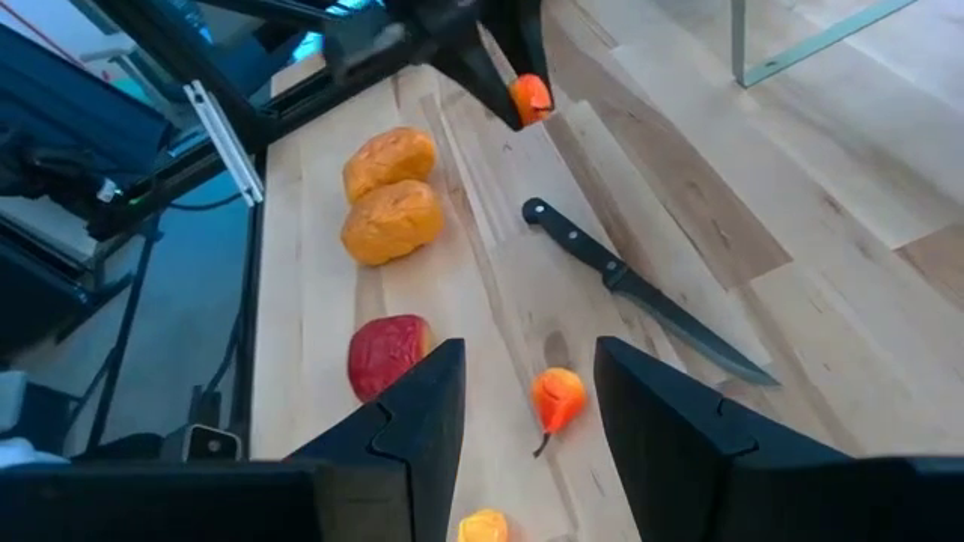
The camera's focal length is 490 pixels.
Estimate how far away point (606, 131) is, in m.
0.409
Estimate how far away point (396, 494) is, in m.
0.054
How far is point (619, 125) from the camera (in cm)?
40.6
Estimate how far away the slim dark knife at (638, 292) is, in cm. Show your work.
Physical span ≈ 20.3 cm
Edges: (524, 204), (757, 385)
Apparent span = √((757 - 524)² + (385 - 204)²) = 295 px
Depth = focal length · physical span / apparent span = 490 · 20.3 / 295 = 33.7 cm
